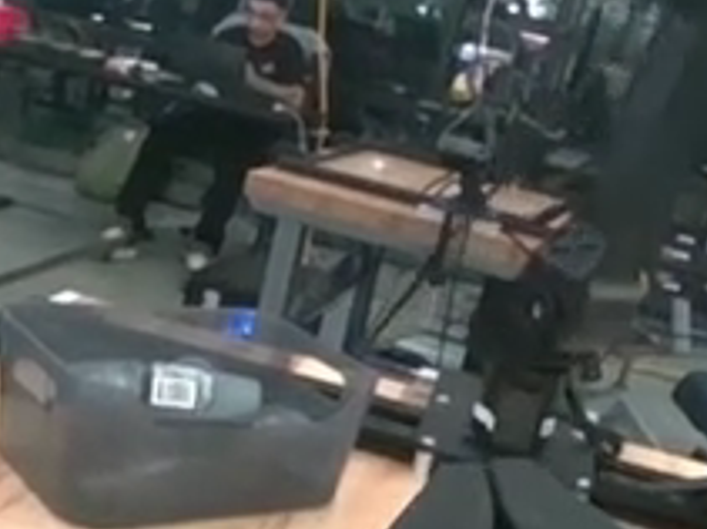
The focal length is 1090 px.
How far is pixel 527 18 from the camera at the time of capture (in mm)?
3747

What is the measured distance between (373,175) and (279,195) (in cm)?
30.3

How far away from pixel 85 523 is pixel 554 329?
1.079ft

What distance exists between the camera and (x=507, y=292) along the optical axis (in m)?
0.757

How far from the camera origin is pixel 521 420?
749 millimetres

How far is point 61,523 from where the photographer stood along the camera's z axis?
1.844 ft

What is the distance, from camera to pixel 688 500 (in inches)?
29.14

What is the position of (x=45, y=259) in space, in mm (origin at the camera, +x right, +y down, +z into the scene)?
(-1035, -14, 3702)

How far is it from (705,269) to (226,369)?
2.161 metres

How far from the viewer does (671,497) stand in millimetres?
741

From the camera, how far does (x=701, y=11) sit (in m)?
0.657

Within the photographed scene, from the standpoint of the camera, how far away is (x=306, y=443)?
0.628 meters

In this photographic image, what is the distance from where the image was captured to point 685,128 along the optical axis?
0.686 m

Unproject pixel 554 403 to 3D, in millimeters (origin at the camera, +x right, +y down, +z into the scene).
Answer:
(142, 98, 755)

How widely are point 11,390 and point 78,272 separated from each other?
311.6 centimetres

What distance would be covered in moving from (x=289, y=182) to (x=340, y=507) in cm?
128.8

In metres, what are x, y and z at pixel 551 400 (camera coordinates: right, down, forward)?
(0.138, 0.095, 0.749)

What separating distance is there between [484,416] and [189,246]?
314.5 cm
